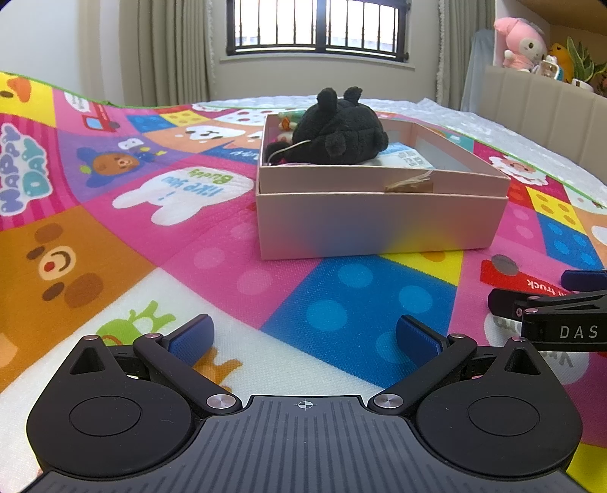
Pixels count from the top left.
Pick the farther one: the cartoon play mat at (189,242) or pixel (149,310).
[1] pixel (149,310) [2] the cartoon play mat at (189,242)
2

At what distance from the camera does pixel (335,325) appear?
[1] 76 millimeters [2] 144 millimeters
2

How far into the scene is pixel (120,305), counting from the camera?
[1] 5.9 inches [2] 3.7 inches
1

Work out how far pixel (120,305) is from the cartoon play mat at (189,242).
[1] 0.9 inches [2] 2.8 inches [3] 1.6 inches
2

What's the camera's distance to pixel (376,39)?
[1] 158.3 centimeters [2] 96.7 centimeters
1

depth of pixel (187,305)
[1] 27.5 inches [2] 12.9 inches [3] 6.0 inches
3

